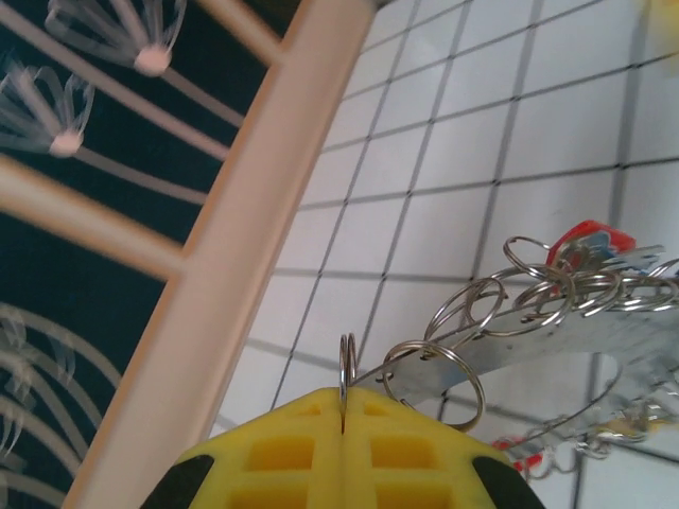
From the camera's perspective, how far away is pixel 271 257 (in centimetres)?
60.0

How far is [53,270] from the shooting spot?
0.44 metres

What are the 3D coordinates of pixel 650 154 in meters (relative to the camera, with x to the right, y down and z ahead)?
(0.230, -0.075, 0.305)

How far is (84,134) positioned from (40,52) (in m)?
0.09

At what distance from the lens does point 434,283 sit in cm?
38.7

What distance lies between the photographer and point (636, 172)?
0.31m

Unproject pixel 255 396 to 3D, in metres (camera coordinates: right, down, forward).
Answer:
(-0.096, 0.162, 0.488)

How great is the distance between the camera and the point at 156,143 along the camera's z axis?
515 millimetres

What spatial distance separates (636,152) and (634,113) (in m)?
0.04

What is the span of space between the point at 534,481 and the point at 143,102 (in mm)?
545

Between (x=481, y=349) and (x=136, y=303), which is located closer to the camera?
(x=481, y=349)

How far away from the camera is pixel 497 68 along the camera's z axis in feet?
1.50

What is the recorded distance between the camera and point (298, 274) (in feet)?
1.76

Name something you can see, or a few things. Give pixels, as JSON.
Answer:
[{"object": "small ring", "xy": [347, 366]}, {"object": "keyring", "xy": [530, 344]}]

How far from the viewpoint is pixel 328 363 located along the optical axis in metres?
0.43

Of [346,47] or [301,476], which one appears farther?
[346,47]

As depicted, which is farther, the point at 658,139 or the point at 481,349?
the point at 658,139

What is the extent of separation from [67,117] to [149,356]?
11.31 inches
